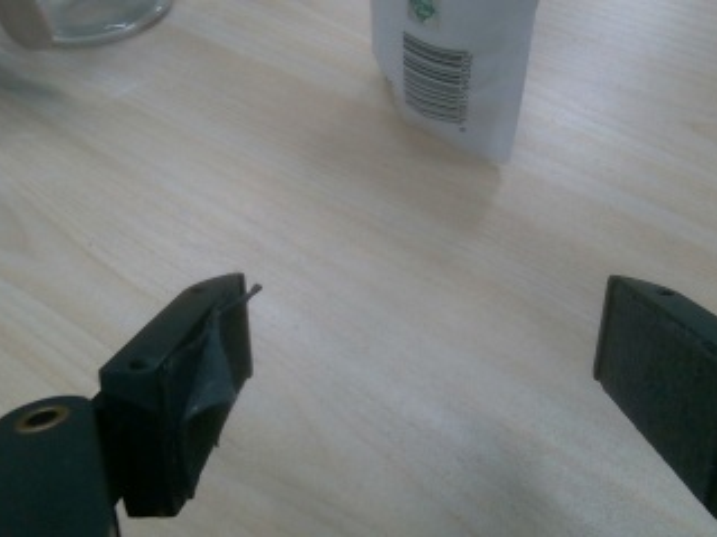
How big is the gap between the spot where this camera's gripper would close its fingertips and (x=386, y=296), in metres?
0.042

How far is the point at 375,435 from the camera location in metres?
0.130

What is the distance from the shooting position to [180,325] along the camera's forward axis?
0.077 meters

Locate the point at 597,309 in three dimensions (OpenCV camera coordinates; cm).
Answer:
(7.4, 1.3, 14.8)

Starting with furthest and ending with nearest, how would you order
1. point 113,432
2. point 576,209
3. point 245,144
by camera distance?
point 245,144 → point 576,209 → point 113,432

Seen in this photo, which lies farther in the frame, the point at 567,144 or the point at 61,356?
the point at 567,144

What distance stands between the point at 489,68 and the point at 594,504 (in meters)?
0.129

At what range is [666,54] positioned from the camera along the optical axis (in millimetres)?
220

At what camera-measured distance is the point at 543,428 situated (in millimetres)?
128

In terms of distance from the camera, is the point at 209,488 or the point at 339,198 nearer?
the point at 209,488

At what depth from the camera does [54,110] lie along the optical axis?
0.702ft

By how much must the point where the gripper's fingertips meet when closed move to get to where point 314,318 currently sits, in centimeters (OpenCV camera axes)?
(-2.7, 0.9, 3.9)

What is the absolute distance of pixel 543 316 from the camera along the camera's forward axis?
0.147 m

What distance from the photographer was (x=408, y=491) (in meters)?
0.121

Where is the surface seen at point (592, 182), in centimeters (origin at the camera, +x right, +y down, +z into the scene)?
(8.7, -3.2, 17.8)

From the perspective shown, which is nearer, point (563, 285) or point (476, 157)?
point (563, 285)

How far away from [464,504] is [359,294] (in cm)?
6.7

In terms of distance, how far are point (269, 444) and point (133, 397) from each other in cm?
7.2

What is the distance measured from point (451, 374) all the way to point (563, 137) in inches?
4.47

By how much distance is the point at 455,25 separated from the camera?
0.145m

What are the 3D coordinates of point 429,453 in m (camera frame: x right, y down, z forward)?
(0.019, 0.048, 0.126)

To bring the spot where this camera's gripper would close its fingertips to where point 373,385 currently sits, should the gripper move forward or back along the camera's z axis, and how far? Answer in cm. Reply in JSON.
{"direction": "forward", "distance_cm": 2.6}

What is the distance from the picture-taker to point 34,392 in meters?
0.142

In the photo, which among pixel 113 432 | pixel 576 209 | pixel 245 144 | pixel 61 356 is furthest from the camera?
pixel 245 144

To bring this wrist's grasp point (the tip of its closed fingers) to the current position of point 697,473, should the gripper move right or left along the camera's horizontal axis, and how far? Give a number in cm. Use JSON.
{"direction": "right", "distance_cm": 3.4}

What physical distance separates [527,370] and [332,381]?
5.6cm

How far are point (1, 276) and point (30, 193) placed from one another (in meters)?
0.038
